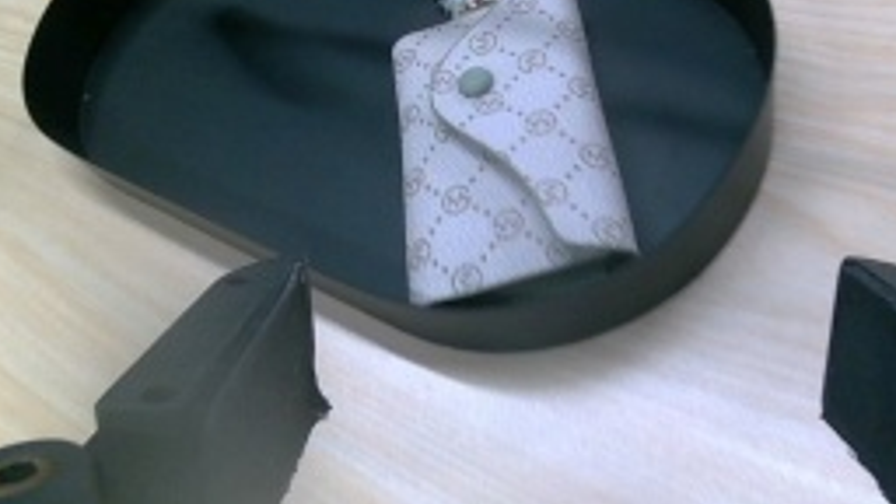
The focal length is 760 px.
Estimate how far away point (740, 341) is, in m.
0.196
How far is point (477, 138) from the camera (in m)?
0.212
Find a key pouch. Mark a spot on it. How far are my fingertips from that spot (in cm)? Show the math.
Where the fingertips would meet: at (563, 299), depth ≈ 11.2 cm
Key pouch: at (516, 131), depth ≈ 21.0 cm
Ahead = object depth - fingertip depth = 21.0 - 11.2 = 9.8 cm
Right of the fingertips ≈ -0.5 cm
Down from the fingertips ≈ -4.1 cm
Distance = √(ahead² + right² + down²) = √(9.8² + (-0.5)² + (-4.1)²) = 10.6 cm
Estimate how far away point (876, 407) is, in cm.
9.0
